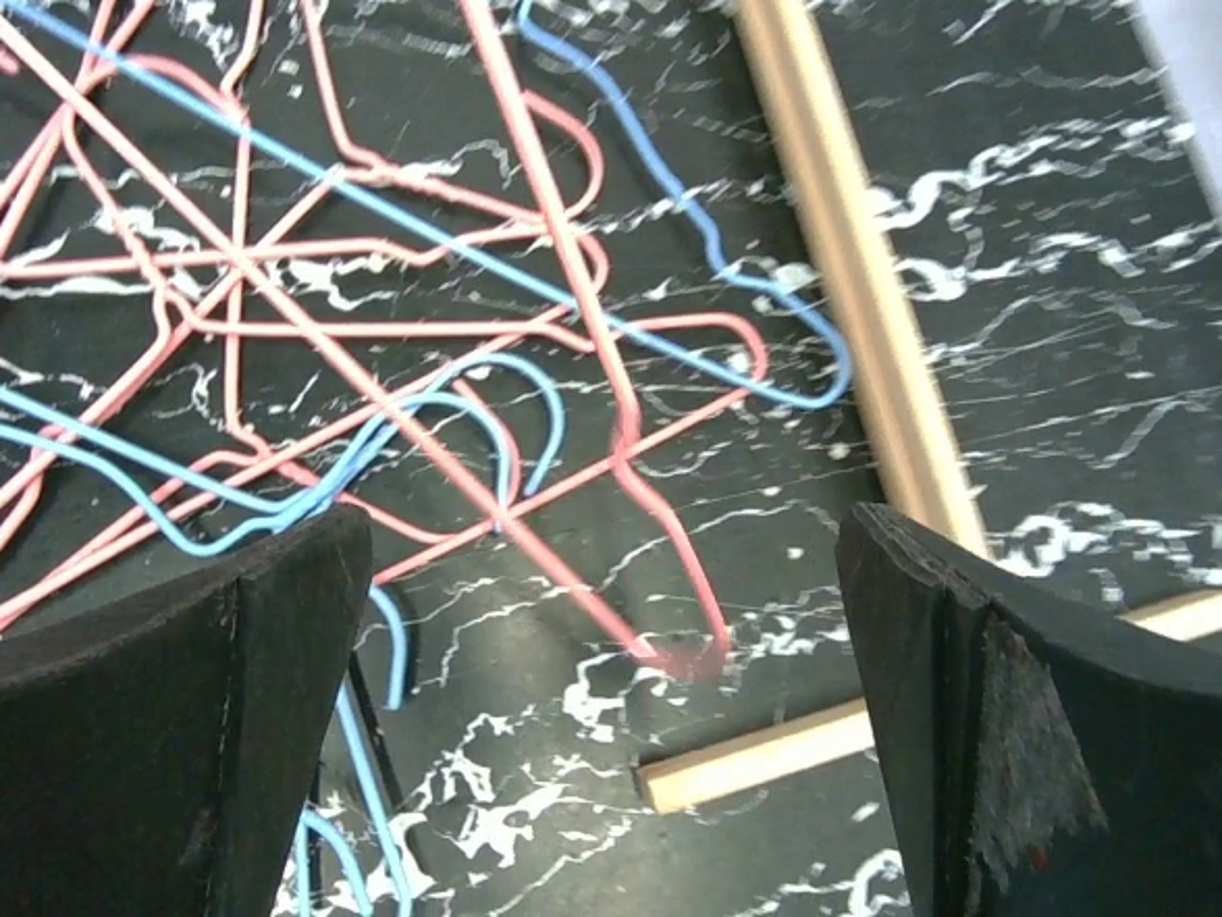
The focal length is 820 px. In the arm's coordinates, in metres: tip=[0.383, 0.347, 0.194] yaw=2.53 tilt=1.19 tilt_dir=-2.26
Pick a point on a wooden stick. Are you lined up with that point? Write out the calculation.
Wooden stick: pixel (734, 766)
Spot straight below the gripper: (530, 602)
Error right in the picture ~ 0.072 m
Error up in the picture ~ -0.057 m
Picture right, in the arm's axes = (cos(yaw), sin(yaw)) = (cos(2.53), sin(2.53)) = (-0.819, 0.574)
Picture up, in the arm's axes = (-sin(yaw), cos(yaw)) = (-0.574, -0.819)
Move = error right * picture right + error up * picture up = 0.072 * (-0.819, 0.574) + (-0.057) * (-0.574, -0.819) = (-0.026, 0.088) m
New position = tip + move = (0.383, 0.347) + (-0.026, 0.088) = (0.357, 0.435) m
Distance to move = sqrt((-0.026)**2 + 0.088**2) = 0.092 m
Lined up (within 0.02 m)? 0.092 >= 0.02, so no
